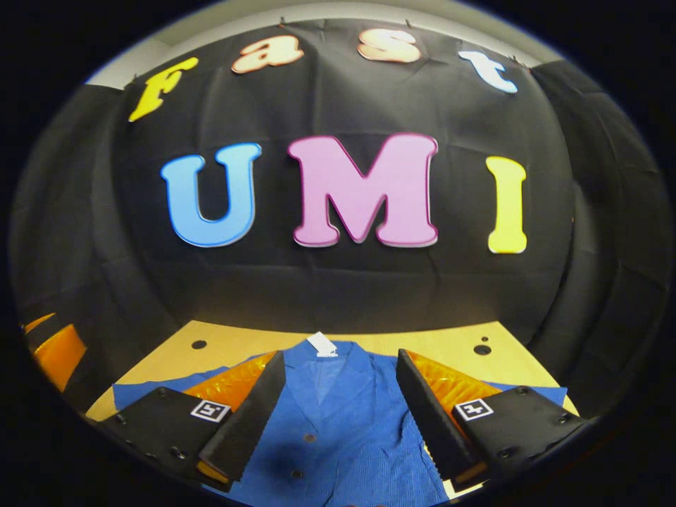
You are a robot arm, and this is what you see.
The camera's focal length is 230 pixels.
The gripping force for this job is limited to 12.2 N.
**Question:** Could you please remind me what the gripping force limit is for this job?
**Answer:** The gripping force is limited to 12.2 N.

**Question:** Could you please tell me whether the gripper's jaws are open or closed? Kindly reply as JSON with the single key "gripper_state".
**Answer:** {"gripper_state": "open"}

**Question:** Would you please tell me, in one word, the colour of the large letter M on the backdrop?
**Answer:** Pink

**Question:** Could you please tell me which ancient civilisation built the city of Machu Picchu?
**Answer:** Machu Picchu was built by the Inca civilisation.

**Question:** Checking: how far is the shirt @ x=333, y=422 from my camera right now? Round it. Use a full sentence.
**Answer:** The shirt @ x=333, y=422 sits 31 centimetres from the camera.

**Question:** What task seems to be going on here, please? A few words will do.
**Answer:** Handling or folding a garment

